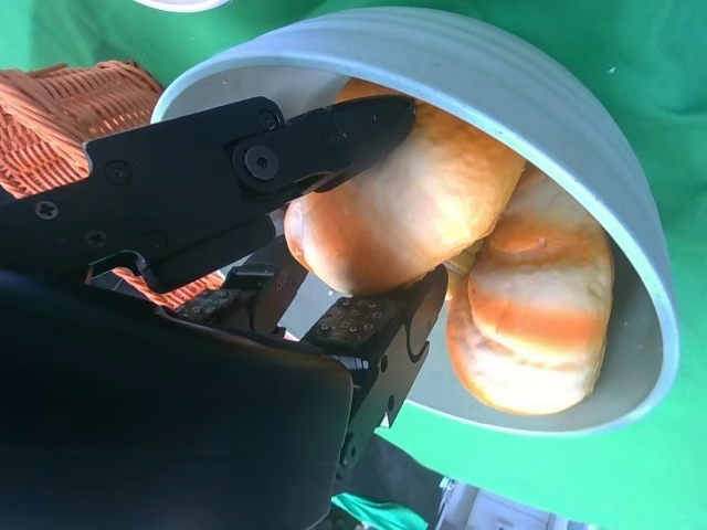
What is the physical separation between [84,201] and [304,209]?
7.1 centimetres

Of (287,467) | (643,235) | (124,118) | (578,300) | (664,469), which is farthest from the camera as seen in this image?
(664,469)

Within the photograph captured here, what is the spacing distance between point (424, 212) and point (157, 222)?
0.066m

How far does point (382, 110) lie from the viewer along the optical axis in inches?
3.91

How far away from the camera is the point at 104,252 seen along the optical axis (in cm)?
6.7

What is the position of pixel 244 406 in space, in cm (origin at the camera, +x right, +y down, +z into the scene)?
(-1.7, 2.1, 6.2)

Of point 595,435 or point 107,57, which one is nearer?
point 107,57

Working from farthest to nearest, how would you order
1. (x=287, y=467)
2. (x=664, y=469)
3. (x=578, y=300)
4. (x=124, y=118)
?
(x=664, y=469), (x=124, y=118), (x=578, y=300), (x=287, y=467)

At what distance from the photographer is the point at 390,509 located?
3.639 feet

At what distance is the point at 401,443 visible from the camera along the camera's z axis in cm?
67.9

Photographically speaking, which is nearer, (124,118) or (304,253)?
(304,253)

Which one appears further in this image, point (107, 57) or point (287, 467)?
point (107, 57)

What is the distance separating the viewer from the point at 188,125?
0.244 ft

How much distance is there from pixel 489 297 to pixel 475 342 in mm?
18

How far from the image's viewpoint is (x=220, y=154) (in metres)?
0.077

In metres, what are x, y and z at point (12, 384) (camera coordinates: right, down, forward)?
(-0.039, 0.014, 0.048)

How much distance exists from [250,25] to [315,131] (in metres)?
0.154

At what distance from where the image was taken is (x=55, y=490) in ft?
0.159

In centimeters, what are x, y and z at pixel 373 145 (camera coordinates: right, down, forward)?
(0.3, -2.7, 9.8)

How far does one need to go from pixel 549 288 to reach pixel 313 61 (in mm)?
98

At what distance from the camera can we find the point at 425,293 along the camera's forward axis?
0.412 ft

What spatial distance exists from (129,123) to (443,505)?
1.289m

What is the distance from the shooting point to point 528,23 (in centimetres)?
14.8
